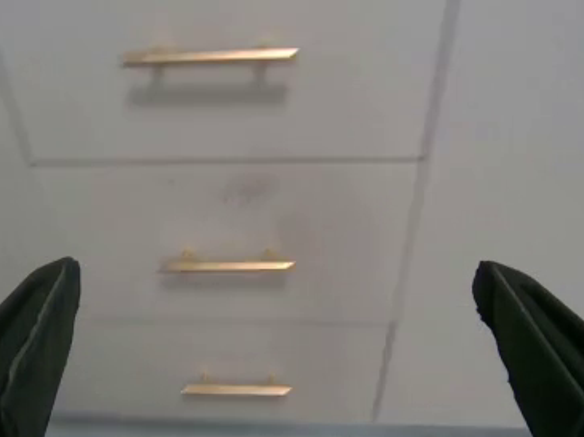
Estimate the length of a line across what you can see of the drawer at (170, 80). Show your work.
Actual size ≈ 37.1 cm
Edge pixels: (8, 80), (429, 80)
Size in the image = 429 - 8 = 421 px
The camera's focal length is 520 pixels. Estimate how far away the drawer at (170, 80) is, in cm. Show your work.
Distance = focal length × actual size / size in the image = 520 × 37.1 / 421 = 45.8 cm
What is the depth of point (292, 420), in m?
0.768
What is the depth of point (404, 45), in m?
0.423
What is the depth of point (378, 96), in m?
0.453
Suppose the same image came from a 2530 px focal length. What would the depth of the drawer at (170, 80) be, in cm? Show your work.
Distance = focal length × actual size / size in the image = 2530 × 37.1 / 421 = 223.0 cm
